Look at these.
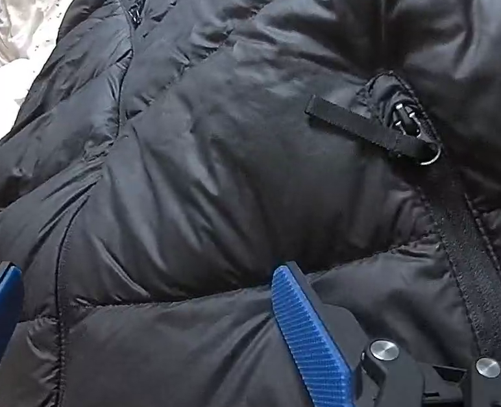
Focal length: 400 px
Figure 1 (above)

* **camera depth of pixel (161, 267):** 16.1 cm.
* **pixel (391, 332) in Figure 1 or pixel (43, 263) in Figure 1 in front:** Pixel (391, 332) in Figure 1.
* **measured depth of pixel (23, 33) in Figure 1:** 57.8 cm.
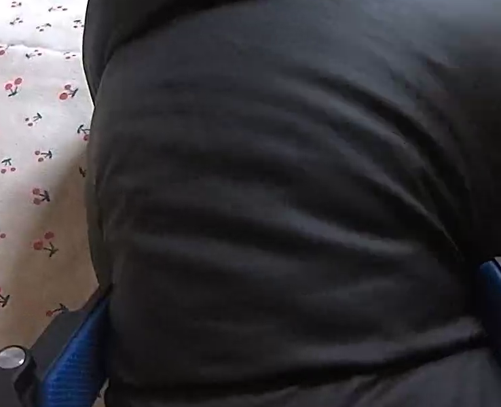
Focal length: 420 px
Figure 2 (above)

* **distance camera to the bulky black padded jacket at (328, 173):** 9.2 cm.
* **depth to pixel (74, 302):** 19.5 cm.
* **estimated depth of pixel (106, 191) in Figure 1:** 19.2 cm.
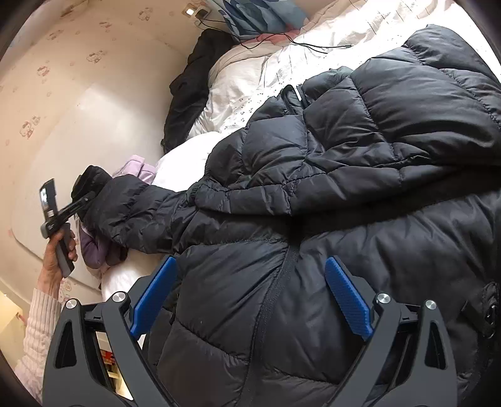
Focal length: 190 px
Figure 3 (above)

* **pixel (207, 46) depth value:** 63.3 cm.
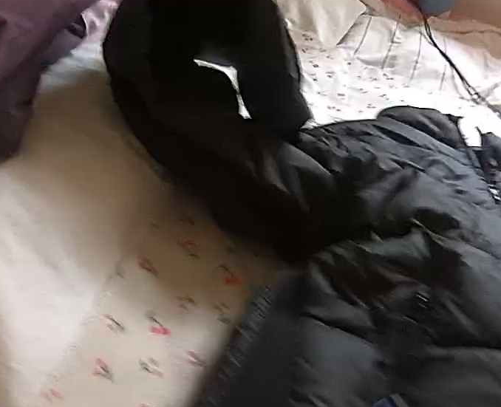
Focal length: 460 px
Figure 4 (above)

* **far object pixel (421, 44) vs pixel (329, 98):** Pixel (421, 44).
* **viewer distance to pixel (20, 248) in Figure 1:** 20.9 cm.
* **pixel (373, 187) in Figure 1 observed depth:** 12.7 cm.
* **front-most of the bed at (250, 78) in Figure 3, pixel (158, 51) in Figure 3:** The bed at (250, 78) in Figure 3.
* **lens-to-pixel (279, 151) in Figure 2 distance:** 9.3 cm.
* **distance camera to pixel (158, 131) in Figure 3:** 81.8 cm.
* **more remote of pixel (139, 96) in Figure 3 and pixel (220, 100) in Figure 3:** Pixel (139, 96) in Figure 3.
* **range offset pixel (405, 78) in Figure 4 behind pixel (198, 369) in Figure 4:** 51.7 cm.
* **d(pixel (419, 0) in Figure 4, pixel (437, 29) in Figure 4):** 12.9 cm.
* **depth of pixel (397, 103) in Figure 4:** 66.3 cm.
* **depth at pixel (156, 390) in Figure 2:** 8.7 cm.
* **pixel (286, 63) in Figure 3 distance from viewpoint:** 43.4 cm.
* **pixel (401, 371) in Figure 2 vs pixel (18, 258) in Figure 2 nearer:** Pixel (401, 371) in Figure 2.
